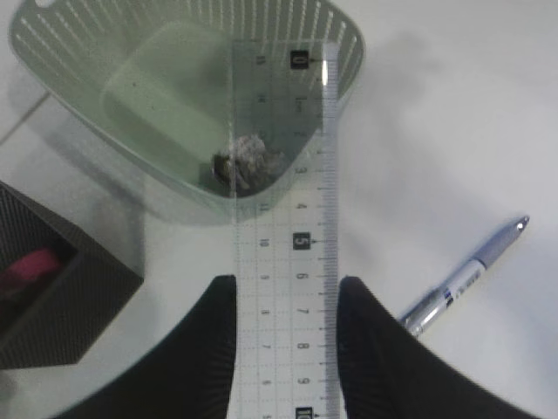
Query: I wonder if the paper wad at (x=254, y=161) is further away from the camera than the spot at (x=552, y=305). Answer yes or no.
Result: No
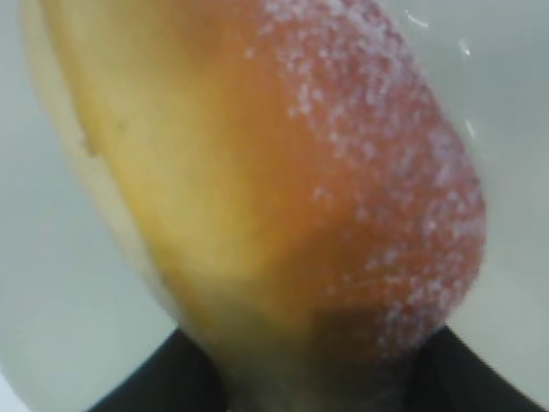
Query: I wonder if the spot at (x=546, y=127) is further away from the camera than the bread at (x=266, y=175). Answer yes or no.
Result: Yes
